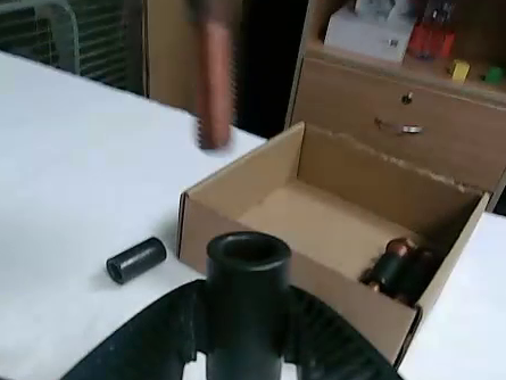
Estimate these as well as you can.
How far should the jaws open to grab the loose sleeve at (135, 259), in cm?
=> 1.7 cm
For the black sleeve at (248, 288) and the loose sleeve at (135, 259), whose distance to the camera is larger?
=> The loose sleeve
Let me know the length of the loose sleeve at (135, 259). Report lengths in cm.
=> 3.6 cm
